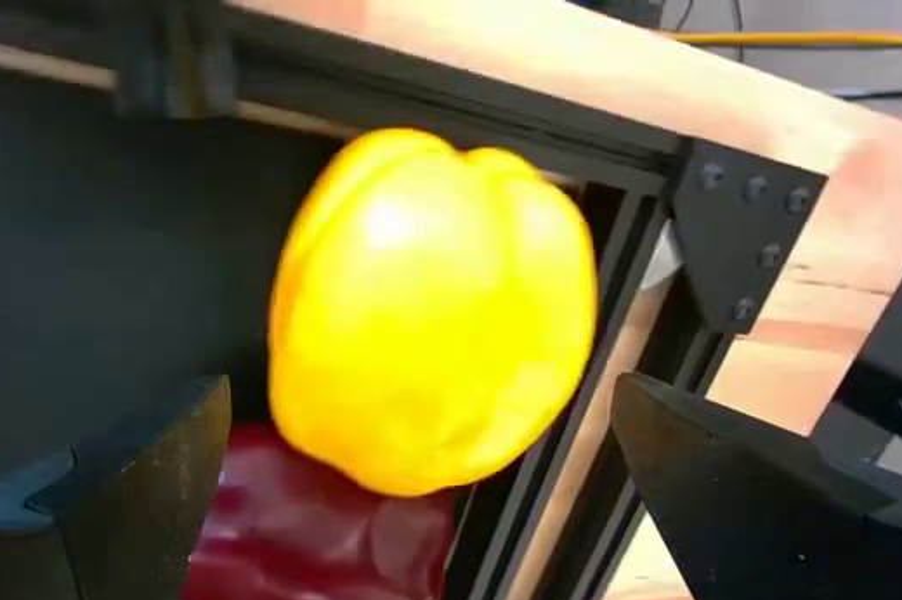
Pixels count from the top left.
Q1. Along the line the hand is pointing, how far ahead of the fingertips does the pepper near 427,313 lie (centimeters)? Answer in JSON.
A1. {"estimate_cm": 4}

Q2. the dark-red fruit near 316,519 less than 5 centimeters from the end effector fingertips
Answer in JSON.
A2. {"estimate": false}

